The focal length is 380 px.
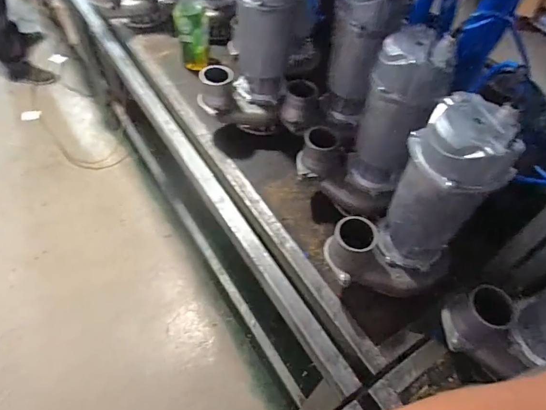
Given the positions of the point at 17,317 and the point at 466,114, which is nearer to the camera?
the point at 466,114

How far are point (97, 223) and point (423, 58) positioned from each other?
1.642 metres

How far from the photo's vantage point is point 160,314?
1507 millimetres

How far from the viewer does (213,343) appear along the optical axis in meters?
1.462

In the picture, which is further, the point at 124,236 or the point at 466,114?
the point at 124,236

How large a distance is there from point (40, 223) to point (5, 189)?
11.55 inches

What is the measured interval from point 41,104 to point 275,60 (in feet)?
6.310

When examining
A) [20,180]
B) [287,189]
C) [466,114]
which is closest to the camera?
[466,114]

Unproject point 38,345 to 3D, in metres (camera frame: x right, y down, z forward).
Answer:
(-0.971, 0.588, 1.568)

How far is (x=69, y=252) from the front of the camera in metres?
1.759

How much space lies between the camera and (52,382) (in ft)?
4.860

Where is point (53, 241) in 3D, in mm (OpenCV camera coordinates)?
(-1021, 176, 1791)

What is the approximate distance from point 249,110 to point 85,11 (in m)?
0.799

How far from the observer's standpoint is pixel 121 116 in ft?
6.406

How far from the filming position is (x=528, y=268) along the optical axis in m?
0.684

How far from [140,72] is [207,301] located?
2.909 ft

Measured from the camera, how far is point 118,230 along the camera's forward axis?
5.763 feet

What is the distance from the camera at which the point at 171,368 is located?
142.1 cm

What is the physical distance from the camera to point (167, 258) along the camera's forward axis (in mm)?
1651

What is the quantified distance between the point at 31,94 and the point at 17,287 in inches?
47.06

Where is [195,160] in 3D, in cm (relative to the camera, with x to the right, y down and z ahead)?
(-19.0, -10.8, 95.5)

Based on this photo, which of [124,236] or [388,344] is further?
[124,236]

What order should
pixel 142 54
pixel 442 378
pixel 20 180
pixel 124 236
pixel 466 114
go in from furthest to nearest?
pixel 20 180 → pixel 124 236 → pixel 142 54 → pixel 442 378 → pixel 466 114
